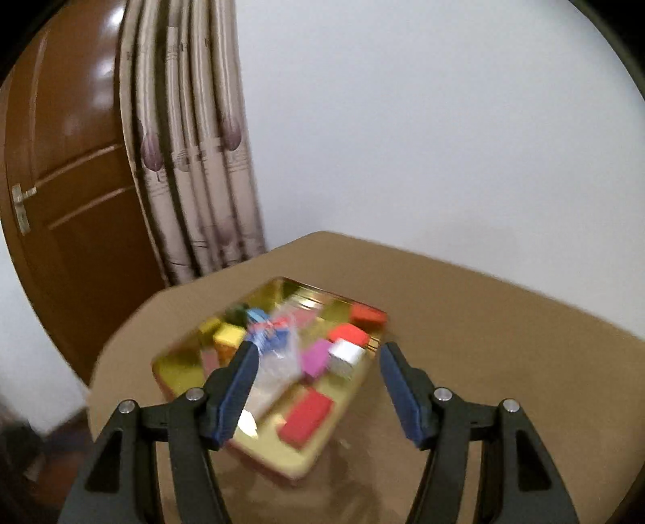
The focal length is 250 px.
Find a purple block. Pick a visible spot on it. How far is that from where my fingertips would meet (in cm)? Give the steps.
Where the fingertips would meet: pixel (320, 345), depth ≈ 12.9 cm
Purple block: pixel (317, 357), depth ≈ 29.6 cm
Ahead = object depth - fingertip depth = 29.6 - 12.9 = 16.7 cm
Right of the fingertips ≈ -0.3 cm
Down from the fingertips ≈ 6.2 cm
Straight-line distance = √(ahead² + right² + down²) = √(16.7² + (-0.3)² + 6.2²) = 17.8 cm
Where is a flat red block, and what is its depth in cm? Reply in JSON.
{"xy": [306, 415], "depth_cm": 22.8}
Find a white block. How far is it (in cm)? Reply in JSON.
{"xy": [346, 355], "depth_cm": 28.0}
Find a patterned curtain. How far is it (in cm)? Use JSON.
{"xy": [190, 161], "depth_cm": 68.6}
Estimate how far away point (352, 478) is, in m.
0.200
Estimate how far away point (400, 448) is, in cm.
22.4
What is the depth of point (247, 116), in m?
0.745
